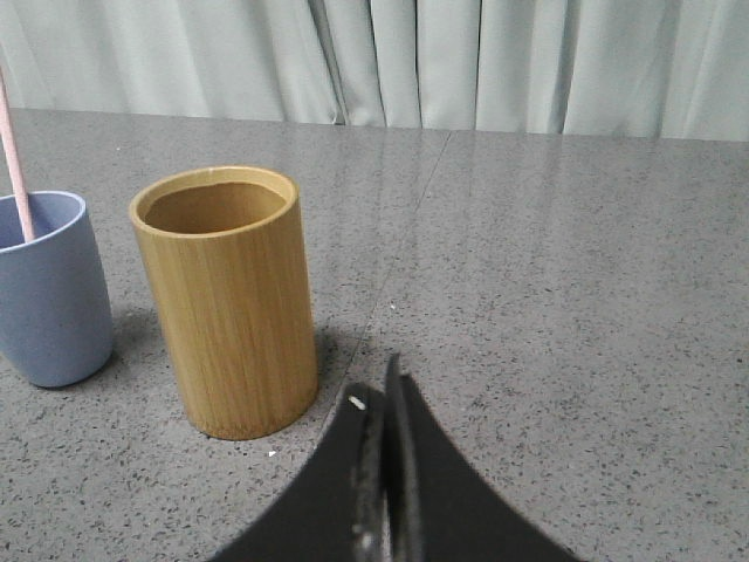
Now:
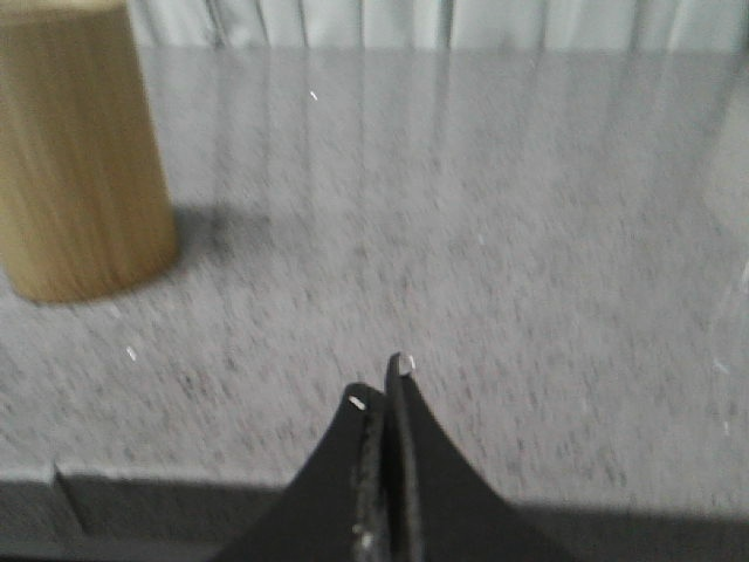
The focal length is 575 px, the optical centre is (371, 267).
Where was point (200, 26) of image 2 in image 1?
[326, 107]
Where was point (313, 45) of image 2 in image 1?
[427, 127]
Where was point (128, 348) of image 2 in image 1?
hidden
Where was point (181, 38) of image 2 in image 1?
[308, 117]
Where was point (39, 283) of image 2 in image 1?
[212, 422]
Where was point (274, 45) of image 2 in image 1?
[391, 127]
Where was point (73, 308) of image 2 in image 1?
[237, 445]
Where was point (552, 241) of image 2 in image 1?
[665, 406]
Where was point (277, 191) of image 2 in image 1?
[401, 318]
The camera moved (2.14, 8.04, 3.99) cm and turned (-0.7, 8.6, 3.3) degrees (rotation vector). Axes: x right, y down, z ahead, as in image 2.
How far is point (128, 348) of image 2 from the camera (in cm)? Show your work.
Match in image 1: hidden, so can't triangulate
Depth by eye ≈ 24.2 cm
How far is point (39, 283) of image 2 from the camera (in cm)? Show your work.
Match in image 1: (212, 422)
Lens distortion: small
Corrected for the turn = (212, 422) rotated by (0.7, -8.6, -3.3) degrees = (125, 435)
Disparity in y = 435 − 283 = 152 px
Pixels from centre = 435 − 267 = 168 px
Depth = (focal length × move down − pixels from centre × move ahead) / disparity = (575 × 8.04 − 168 × 3.99) / 152 = (4623 − 670.32) / 152 = 3952.68 / 152 = 26.0 cm
